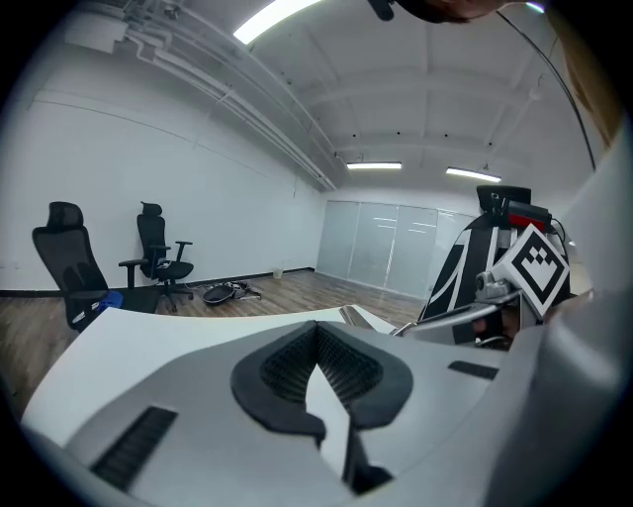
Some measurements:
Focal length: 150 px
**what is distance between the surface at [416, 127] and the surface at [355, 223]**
277.7 cm.

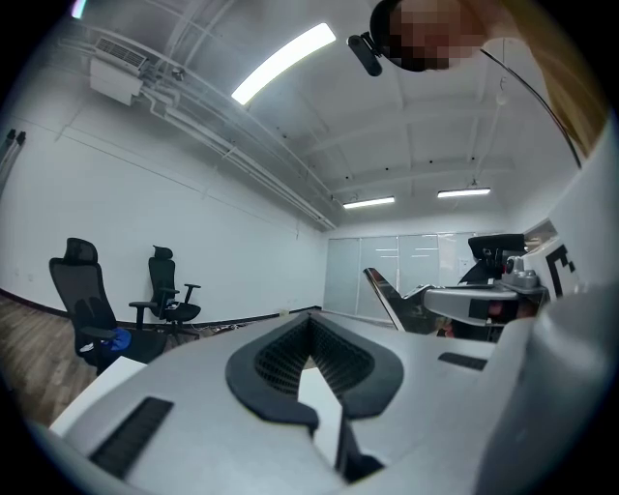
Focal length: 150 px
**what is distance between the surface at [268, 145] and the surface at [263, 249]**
205.9 cm.

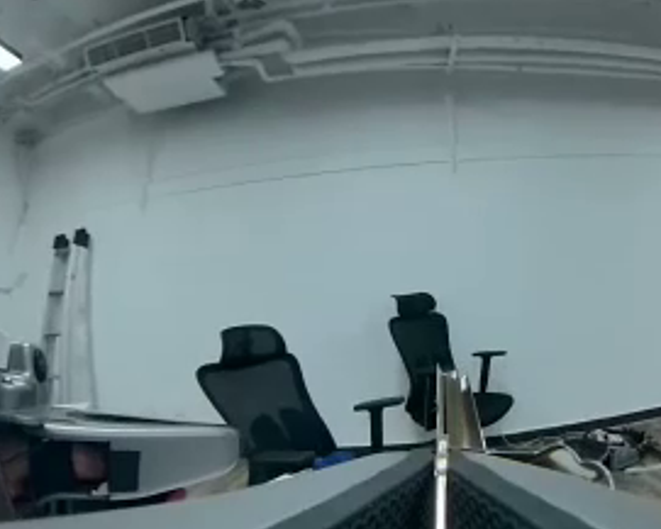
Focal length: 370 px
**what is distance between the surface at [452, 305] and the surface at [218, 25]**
256.2 cm.

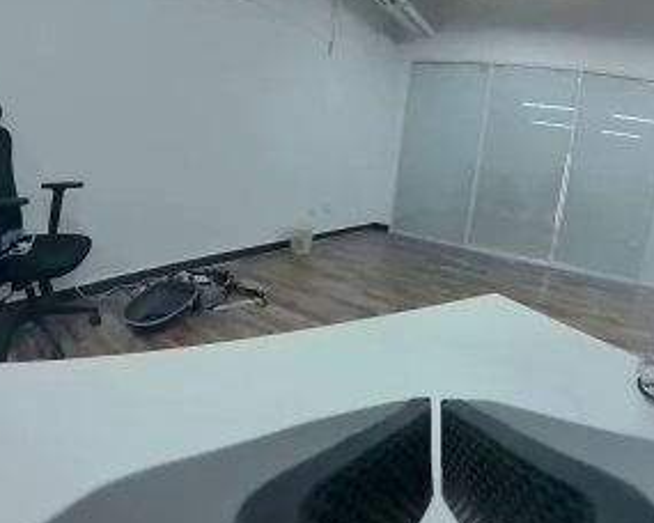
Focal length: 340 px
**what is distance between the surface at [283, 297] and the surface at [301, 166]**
144.7 cm.

